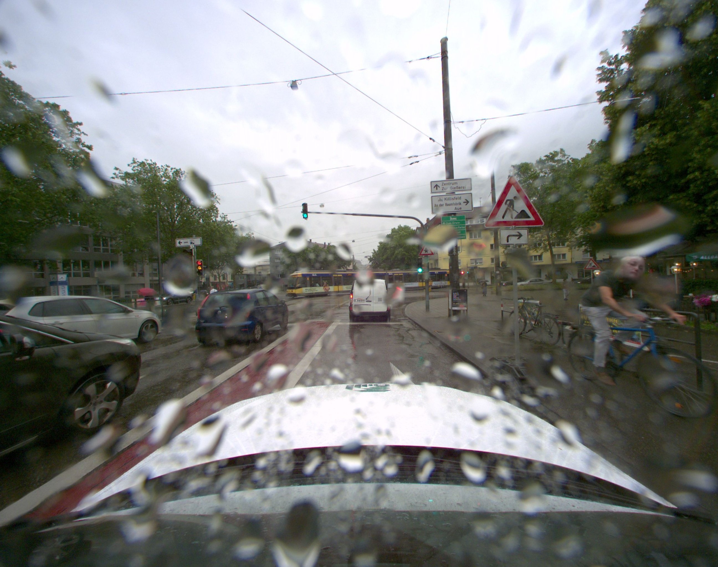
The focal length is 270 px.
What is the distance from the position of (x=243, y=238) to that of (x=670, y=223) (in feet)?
252

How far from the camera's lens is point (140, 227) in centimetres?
3640

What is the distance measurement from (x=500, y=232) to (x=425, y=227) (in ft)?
27.3

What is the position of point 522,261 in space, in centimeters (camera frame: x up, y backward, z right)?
(394, -5282, 3113)

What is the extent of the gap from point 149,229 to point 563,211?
170 ft

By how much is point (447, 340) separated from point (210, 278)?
20.2ft

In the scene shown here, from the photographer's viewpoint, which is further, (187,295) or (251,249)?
(251,249)

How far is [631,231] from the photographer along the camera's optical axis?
15325 mm

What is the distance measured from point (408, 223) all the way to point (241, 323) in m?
8.10

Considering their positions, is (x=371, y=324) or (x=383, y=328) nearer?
(x=383, y=328)

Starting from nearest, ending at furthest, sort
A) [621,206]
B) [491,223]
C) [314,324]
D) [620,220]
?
[491,223] < [314,324] < [621,206] < [620,220]

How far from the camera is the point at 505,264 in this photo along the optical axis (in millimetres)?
53578

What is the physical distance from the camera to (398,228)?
12.2 meters

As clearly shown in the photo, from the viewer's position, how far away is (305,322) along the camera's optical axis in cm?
1086

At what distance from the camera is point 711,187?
37.8 ft

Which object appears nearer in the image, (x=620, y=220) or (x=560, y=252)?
(x=620, y=220)

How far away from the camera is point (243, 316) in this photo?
686 cm

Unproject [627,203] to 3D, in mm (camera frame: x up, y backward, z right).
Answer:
(4314, -14921, 14647)

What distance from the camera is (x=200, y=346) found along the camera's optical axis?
662 centimetres

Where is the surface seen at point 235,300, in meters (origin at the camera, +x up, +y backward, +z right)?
(-0.55, -8.15, -3.90)

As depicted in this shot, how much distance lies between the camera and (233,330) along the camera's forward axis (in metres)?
6.80

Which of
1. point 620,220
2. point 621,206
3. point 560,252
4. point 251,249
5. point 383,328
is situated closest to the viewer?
point 383,328

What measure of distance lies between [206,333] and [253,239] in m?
79.0
